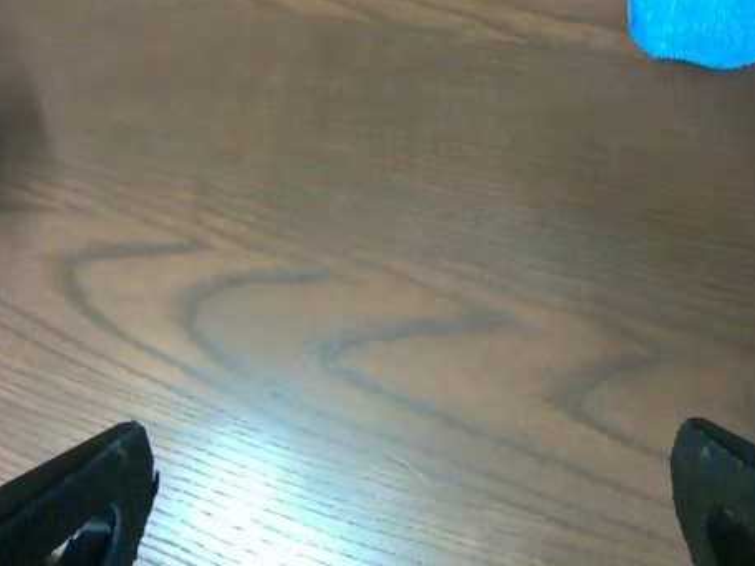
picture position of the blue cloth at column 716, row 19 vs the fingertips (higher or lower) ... higher
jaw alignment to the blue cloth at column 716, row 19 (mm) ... 186 to the right and 73 up
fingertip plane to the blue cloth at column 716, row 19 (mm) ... 283
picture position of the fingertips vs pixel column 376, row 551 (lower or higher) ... higher
